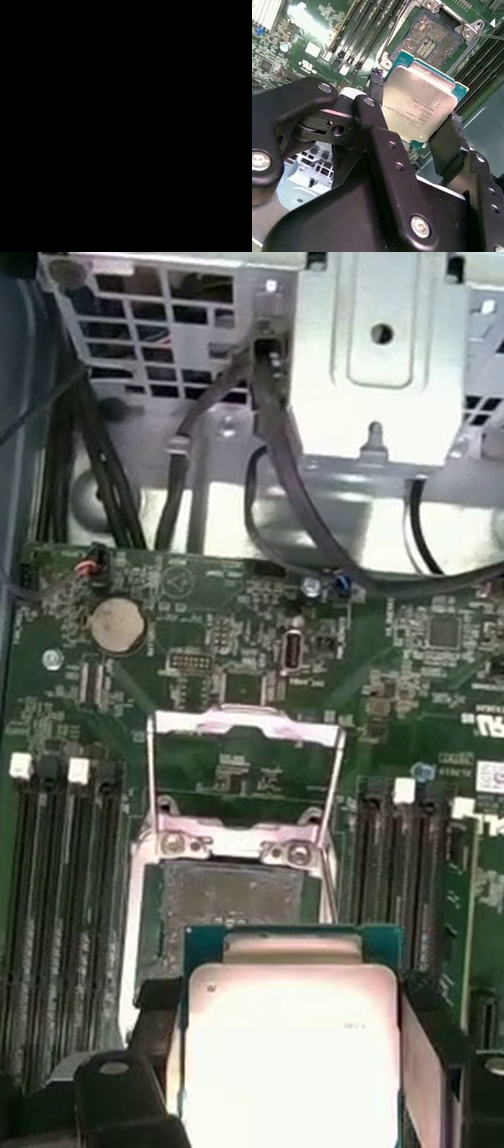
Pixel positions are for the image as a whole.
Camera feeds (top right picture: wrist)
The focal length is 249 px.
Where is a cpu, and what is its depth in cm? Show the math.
Position in the image: (430, 90)
Opposite edges: (384, 83), (444, 119)
Apparent size = √((444 - 384)² + (119 - 83)²) = 70 px
Real size ≈ 4.2 cm
Depth = focal length · real size / apparent size = 249 · 4.2 / 70 = 14.9 cm
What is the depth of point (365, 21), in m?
0.235
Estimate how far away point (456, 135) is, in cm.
13.6
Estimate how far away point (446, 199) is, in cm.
8.7
